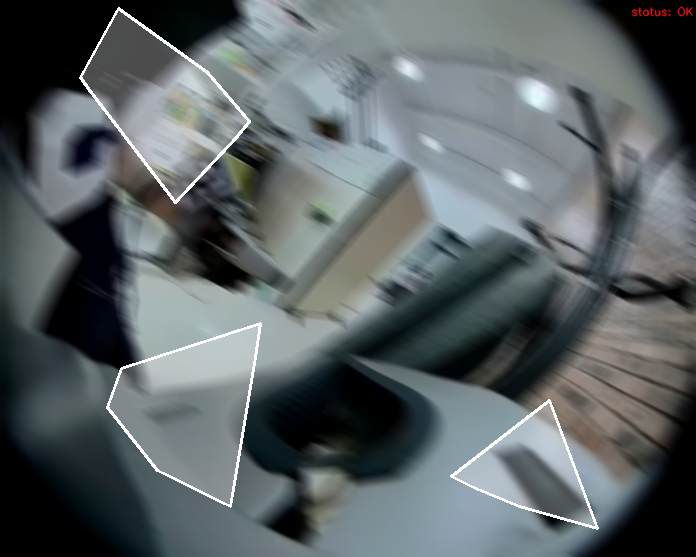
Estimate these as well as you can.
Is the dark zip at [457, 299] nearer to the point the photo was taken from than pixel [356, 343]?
Yes
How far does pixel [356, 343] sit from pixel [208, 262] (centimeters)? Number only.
20.3
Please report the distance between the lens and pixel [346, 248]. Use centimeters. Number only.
140.6
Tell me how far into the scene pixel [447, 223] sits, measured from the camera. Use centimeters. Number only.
428.8
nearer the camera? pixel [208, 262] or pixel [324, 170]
pixel [208, 262]
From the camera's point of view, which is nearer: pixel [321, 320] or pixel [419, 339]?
pixel [419, 339]
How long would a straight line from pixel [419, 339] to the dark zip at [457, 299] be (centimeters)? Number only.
4.2
